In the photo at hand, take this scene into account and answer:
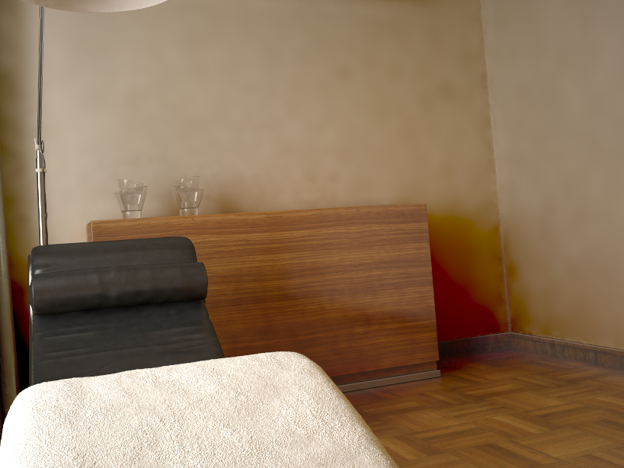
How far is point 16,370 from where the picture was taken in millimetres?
2955

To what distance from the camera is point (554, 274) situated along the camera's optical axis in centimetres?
381

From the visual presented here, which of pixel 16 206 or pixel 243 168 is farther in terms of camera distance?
pixel 243 168

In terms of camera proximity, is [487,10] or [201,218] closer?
[201,218]

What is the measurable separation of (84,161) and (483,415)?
7.19 feet

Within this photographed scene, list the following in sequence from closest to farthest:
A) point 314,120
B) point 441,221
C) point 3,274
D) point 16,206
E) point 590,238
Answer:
point 3,274
point 16,206
point 590,238
point 314,120
point 441,221

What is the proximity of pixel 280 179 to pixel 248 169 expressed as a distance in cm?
19

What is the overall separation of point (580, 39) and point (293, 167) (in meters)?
1.66

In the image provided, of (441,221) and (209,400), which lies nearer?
(209,400)

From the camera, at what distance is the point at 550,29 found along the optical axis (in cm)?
368

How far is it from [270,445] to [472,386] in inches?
90.8

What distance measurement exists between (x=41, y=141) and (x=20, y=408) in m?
1.61

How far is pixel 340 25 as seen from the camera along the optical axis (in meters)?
3.86

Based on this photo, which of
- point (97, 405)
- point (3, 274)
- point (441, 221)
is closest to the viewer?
point (97, 405)

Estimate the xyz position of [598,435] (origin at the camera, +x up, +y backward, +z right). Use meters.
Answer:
(-0.70, -2.42, 1.00)

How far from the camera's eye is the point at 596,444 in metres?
2.33

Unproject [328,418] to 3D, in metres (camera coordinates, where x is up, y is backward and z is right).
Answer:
(-0.33, -1.23, 0.03)

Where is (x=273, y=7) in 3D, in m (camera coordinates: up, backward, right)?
(1.27, -3.71, -0.21)

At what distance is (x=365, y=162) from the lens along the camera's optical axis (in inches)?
153

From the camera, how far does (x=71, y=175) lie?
10.8 feet

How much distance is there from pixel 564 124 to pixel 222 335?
2.14 metres

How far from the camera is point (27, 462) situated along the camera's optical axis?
1.07 m

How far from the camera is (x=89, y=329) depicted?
2.17 metres
